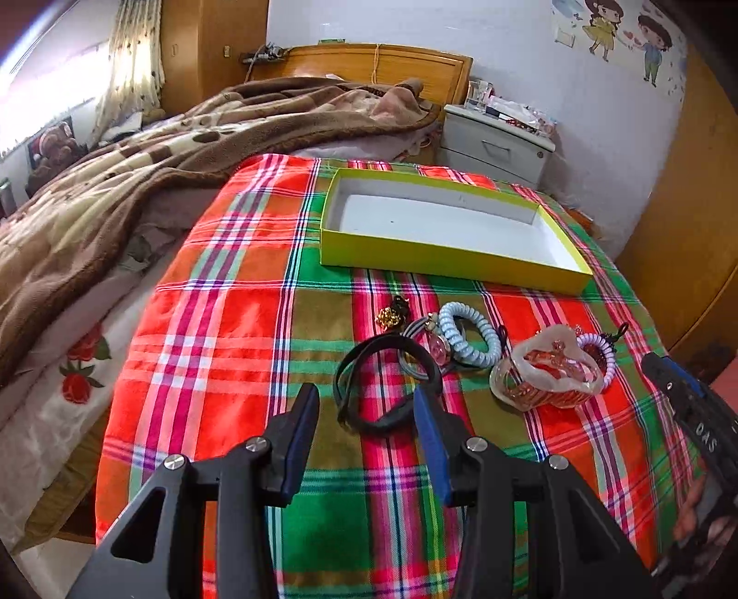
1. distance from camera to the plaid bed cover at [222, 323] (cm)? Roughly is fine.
Roughly 18 cm.
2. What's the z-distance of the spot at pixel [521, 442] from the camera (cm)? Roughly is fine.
Roughly 15 cm.
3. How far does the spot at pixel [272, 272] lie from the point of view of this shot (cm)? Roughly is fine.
Roughly 22 cm.
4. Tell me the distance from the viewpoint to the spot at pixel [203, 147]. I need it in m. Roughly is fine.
Roughly 0.48 m.
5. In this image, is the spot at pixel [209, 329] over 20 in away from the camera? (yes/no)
No.
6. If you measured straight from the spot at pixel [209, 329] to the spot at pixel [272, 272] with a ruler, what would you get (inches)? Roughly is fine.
Roughly 3 in.
